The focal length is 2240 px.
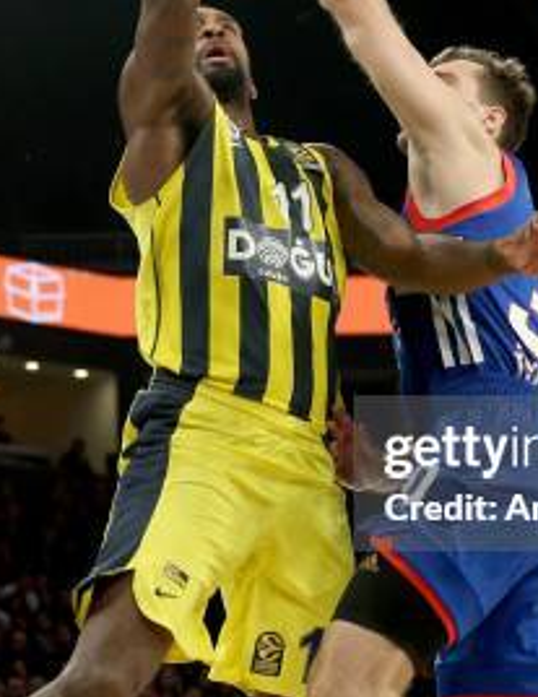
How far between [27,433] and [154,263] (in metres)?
25.3

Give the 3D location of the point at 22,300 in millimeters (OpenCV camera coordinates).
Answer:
(-2409, -474, 22021)

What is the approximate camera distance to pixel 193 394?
5.32 m

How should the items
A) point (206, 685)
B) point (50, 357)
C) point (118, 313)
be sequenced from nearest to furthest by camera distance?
1. point (206, 685)
2. point (118, 313)
3. point (50, 357)

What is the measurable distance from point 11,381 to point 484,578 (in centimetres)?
2560

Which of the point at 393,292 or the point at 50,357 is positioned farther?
the point at 50,357

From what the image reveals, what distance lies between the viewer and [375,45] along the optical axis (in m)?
5.46

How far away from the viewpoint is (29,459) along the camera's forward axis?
2852 centimetres

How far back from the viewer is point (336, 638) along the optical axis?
5014mm

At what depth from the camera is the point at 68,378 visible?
3048 cm

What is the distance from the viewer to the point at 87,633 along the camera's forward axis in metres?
4.98

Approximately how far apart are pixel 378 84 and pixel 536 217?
0.64 metres

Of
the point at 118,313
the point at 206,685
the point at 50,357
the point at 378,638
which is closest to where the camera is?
the point at 378,638

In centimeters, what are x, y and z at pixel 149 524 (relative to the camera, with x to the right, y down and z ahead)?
(-27, 39, 508)

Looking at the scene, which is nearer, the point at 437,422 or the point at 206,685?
the point at 437,422

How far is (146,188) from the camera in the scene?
17.7 ft

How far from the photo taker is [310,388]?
5.41 m

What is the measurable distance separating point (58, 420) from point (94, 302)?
322 inches

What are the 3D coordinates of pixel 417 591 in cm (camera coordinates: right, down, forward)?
(33, 54, 503)

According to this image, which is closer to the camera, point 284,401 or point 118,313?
point 284,401

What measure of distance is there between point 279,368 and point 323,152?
719 mm

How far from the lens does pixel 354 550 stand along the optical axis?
213 inches

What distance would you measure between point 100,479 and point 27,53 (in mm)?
5756
